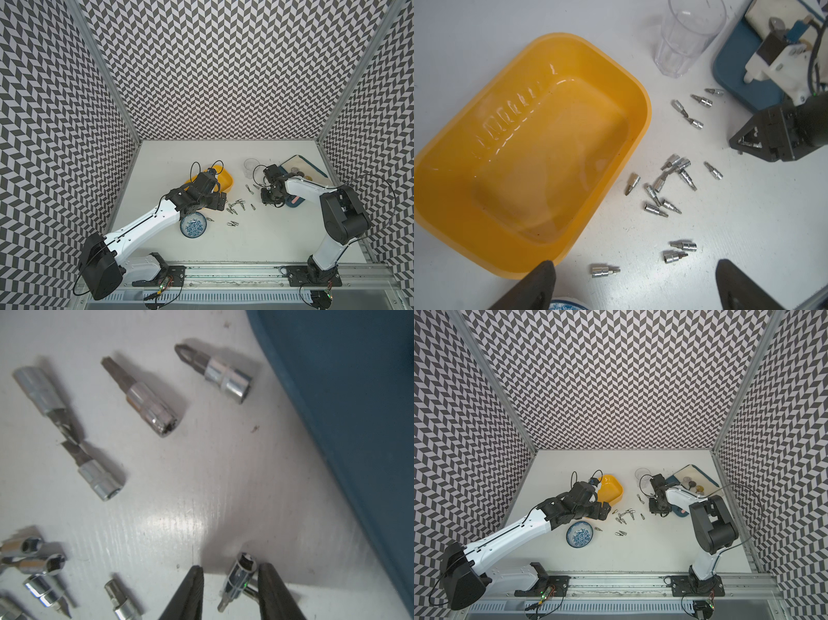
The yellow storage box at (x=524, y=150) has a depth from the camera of 24.3 cm.
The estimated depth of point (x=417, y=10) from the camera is 26.7 cm.
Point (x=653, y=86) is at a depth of 31.1 cm.
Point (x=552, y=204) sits 23.3 cm from the camera.
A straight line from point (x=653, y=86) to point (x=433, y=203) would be 32.2 cm long.
